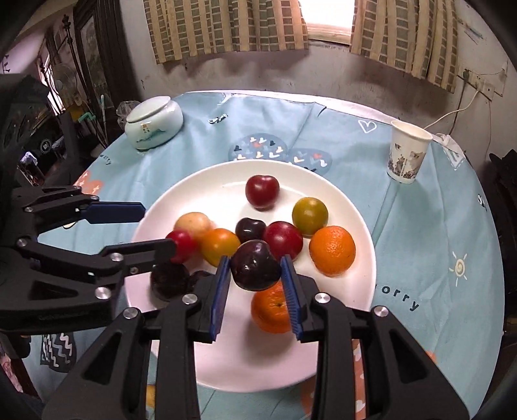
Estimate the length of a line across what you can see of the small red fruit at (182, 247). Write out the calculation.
Physical size: about 3.0 cm
Endpoints: (179, 229), (185, 261)
Size in pixels = sqrt((185 - 179)^2 + (261 - 229)^2) = 33 px
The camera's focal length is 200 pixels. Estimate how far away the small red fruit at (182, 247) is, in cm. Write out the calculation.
Distance = focal length * physical size / size in pixels = 200 * 3.0 / 33 = 18.2 cm
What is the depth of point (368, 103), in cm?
71.9
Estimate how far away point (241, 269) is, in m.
0.112
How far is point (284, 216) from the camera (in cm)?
22.7
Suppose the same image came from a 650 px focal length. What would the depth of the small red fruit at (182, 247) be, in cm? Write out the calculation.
Distance = focal length * physical size / size in pixels = 650 * 3.0 / 33 = 59.1 cm
